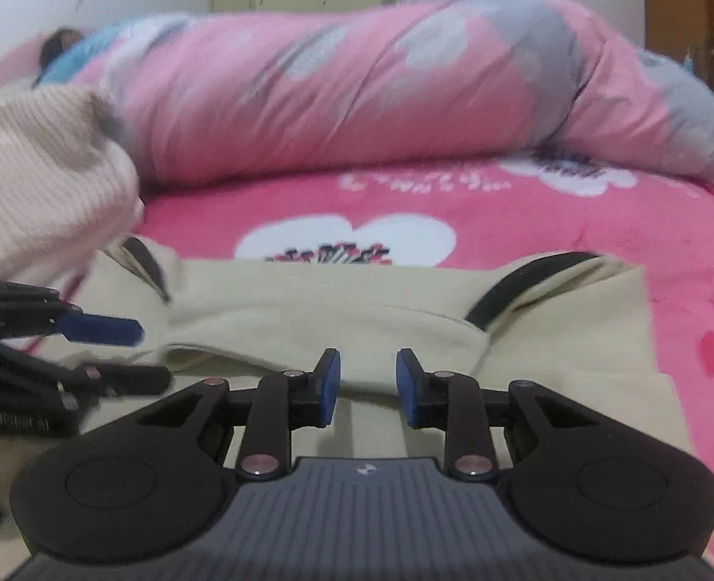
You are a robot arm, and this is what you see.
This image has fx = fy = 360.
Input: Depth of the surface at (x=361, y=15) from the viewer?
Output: 0.378 m
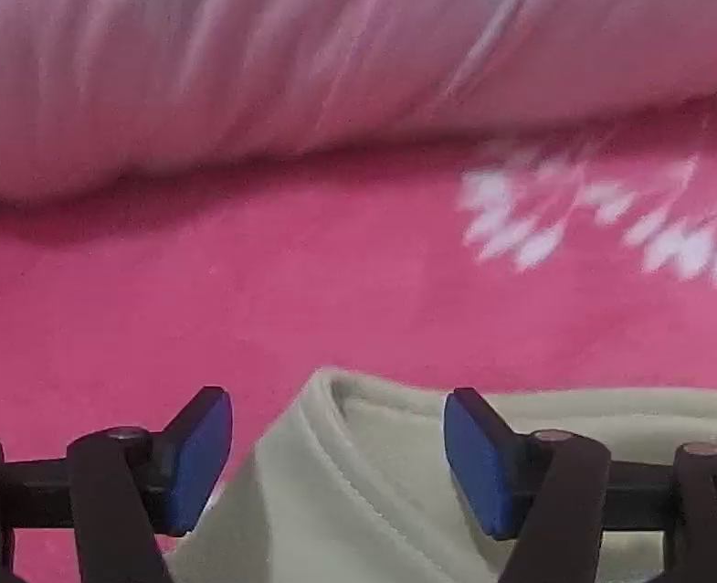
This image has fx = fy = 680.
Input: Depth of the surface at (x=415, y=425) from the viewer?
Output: 0.161 m
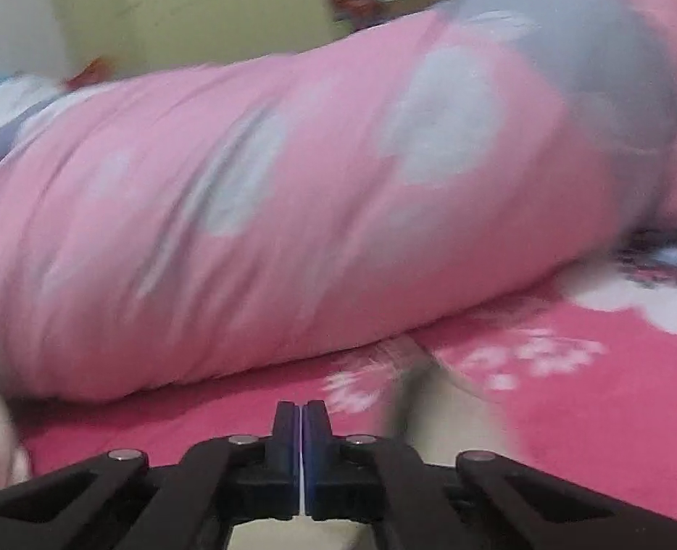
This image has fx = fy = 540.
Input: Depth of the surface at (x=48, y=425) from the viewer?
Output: 0.437 m
